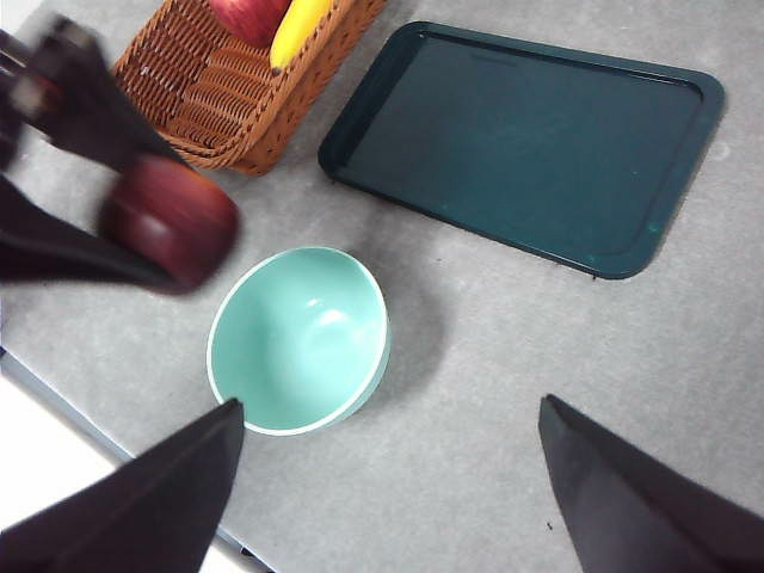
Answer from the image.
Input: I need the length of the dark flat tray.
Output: Roughly 0.270 metres.
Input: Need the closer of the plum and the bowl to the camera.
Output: The plum.
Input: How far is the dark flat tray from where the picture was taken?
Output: Roughly 0.392 metres.
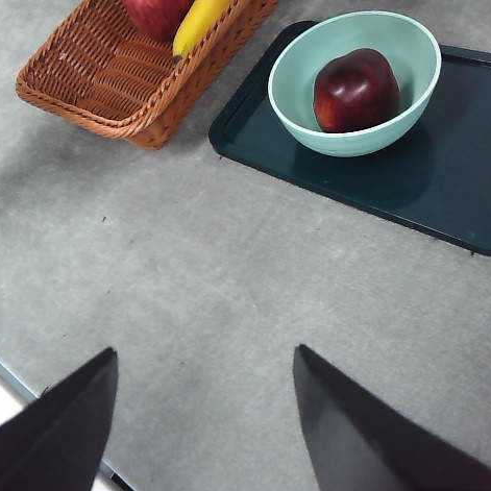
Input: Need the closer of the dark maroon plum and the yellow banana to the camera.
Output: The dark maroon plum.
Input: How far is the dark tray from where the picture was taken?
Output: Roughly 0.342 metres.
